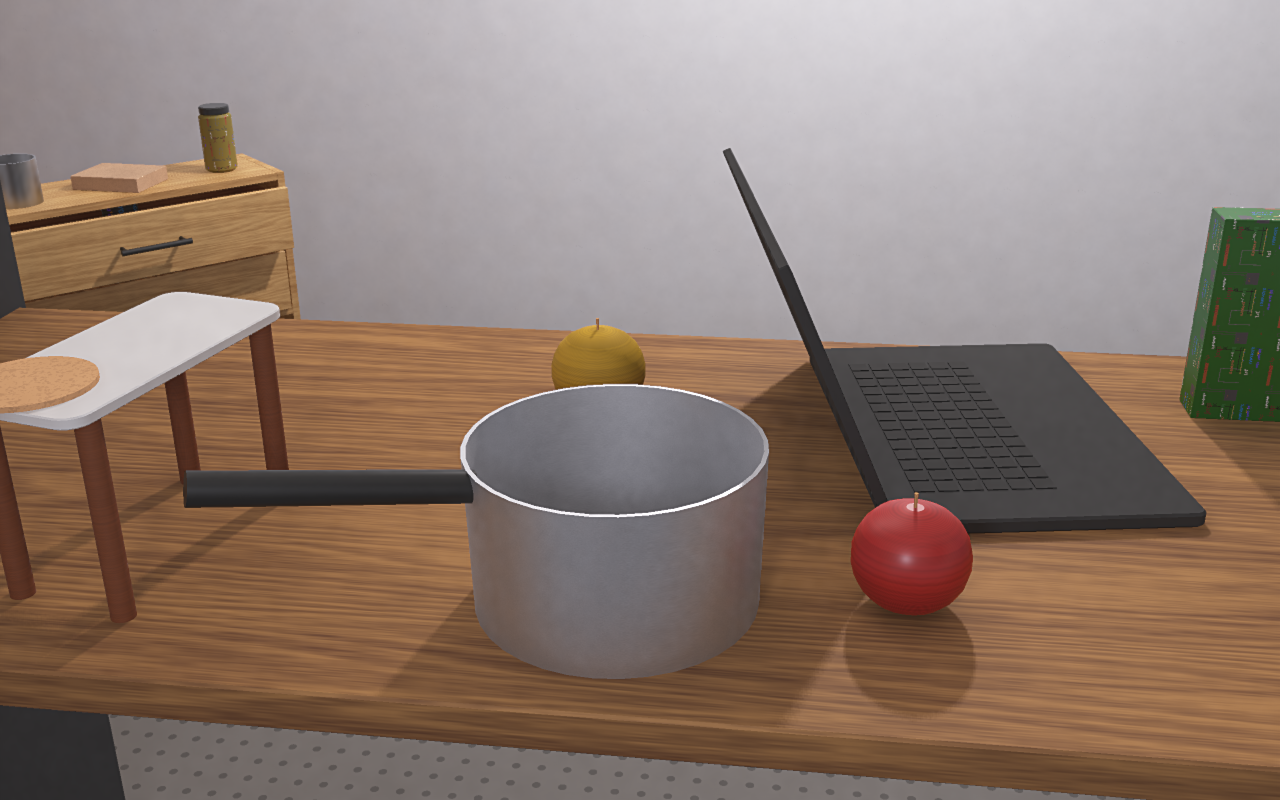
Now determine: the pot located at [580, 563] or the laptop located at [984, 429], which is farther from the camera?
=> the laptop
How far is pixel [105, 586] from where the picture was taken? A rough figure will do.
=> 87 cm
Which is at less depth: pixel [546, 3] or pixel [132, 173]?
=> pixel [132, 173]
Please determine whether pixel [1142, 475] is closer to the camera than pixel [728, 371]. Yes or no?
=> yes
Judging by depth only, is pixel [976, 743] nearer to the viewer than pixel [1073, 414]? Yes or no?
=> yes
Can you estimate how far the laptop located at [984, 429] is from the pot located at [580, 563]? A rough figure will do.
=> 47 cm
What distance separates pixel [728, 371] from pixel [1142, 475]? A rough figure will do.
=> 40 cm
